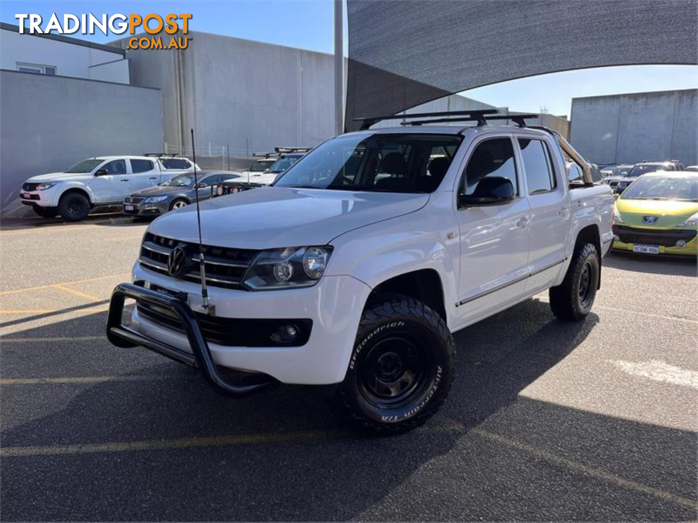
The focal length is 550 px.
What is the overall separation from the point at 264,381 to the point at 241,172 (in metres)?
16.8

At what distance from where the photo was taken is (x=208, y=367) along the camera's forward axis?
289 centimetres

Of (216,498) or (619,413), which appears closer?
(216,498)

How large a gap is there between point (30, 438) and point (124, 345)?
2.50ft

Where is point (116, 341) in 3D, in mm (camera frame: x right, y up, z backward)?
(-1506, -520, -3586)

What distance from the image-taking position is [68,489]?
2.87 metres

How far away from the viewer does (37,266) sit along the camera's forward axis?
8773 mm

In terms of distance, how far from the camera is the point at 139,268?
3.72m

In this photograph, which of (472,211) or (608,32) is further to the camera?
(608,32)

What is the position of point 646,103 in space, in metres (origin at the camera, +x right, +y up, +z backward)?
(23.26, 12.36, -43.34)

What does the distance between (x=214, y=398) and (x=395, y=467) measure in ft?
4.99

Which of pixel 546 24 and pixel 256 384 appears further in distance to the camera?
pixel 546 24

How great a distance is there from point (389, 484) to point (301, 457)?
0.56 m

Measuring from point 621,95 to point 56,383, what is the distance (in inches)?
1907

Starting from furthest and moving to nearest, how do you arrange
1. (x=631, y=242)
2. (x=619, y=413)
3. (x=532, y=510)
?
1. (x=631, y=242)
2. (x=619, y=413)
3. (x=532, y=510)

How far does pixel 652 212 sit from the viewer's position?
9.71 meters

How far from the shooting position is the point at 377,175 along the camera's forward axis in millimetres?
4277

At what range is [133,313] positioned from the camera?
3.88 metres

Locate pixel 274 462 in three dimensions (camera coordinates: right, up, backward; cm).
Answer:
(-42, -114, -314)

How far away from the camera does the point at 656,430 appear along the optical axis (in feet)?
11.6

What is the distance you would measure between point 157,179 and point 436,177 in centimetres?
1503

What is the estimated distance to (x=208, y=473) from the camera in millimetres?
3029

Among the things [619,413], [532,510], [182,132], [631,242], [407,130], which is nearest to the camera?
[532,510]
